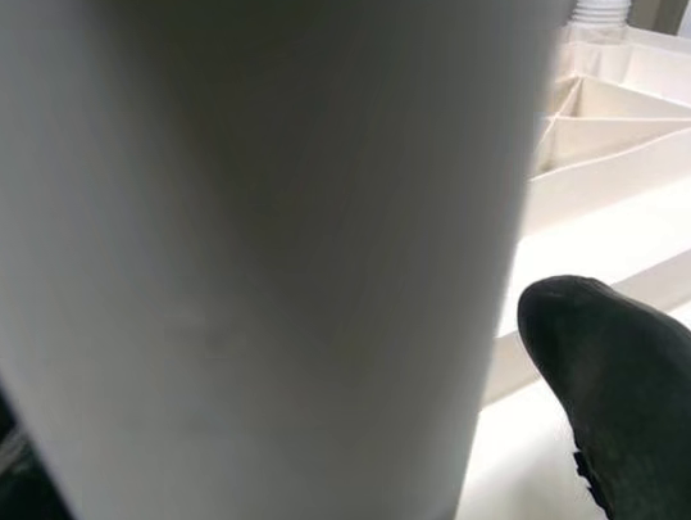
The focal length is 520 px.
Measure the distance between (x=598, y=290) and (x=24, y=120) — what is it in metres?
0.089

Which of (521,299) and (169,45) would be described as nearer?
(169,45)

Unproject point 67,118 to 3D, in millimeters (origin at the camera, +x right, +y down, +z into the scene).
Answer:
(-34, -17, 62)

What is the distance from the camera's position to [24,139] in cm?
6.3

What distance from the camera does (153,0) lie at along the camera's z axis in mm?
57

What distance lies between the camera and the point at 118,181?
6.3 centimetres

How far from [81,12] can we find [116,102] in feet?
0.034

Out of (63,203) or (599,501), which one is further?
(599,501)

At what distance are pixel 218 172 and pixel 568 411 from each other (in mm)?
63

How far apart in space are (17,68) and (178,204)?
0.083 feet

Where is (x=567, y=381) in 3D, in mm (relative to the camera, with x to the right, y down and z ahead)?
(34, 19, 81)

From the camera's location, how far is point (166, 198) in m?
0.064

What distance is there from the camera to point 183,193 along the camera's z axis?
0.209 feet

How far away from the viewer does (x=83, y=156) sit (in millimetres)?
62

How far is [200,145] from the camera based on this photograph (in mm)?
63

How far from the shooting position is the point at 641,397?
0.224ft

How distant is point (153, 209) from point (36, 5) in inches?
1.05

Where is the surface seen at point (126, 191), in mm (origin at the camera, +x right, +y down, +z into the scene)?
(-27, -9, 64)

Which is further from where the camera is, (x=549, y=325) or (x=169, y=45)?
(x=549, y=325)

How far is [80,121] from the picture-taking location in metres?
0.061

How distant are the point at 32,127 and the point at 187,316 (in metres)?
0.031
